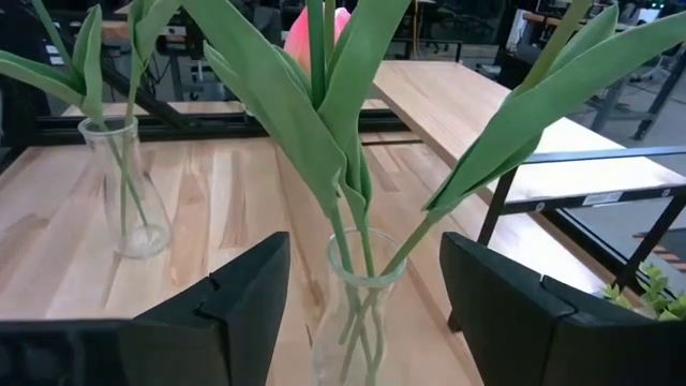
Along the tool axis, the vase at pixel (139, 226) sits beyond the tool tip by 23.6 cm.
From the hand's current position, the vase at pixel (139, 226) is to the left.
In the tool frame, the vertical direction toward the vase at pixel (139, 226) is down.
